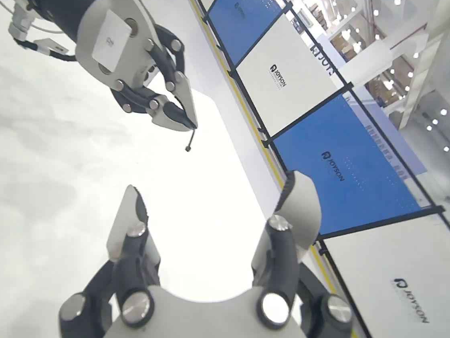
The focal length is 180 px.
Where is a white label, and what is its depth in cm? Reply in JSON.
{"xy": [115, 32], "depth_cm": 18.9}
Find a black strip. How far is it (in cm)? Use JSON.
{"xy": [423, 210], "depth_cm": 156.6}
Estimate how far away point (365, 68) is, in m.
4.425
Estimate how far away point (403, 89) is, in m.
4.586
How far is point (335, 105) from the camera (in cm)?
198.3
